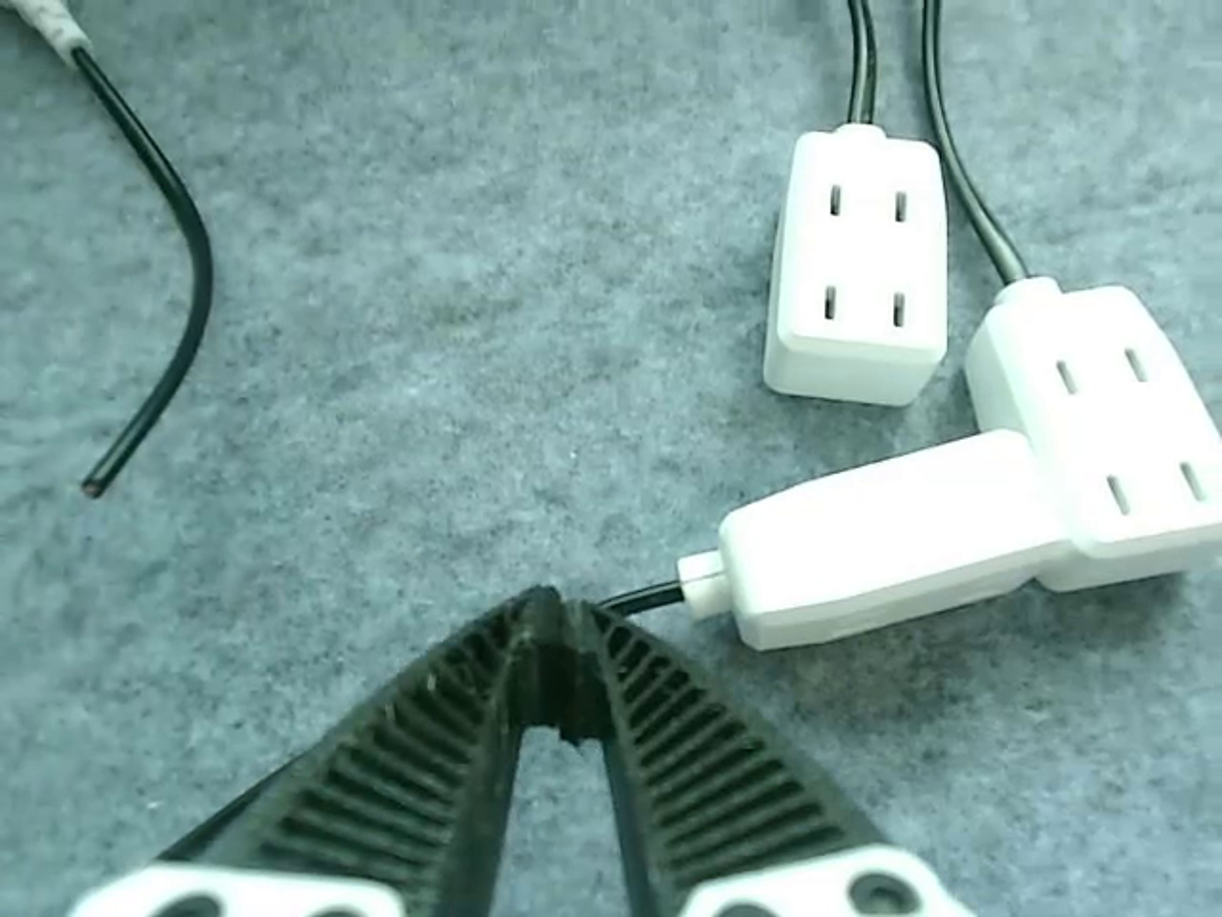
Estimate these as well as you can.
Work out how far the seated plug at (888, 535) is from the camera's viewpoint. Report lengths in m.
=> 0.129m
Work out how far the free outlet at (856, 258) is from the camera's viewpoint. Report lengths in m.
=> 0.154m
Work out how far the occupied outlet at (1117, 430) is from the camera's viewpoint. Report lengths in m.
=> 0.137m
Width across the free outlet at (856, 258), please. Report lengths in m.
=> 0.030m
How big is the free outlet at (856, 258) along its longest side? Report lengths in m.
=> 0.054m
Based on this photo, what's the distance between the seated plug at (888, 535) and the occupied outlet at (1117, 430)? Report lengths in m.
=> 0.043m
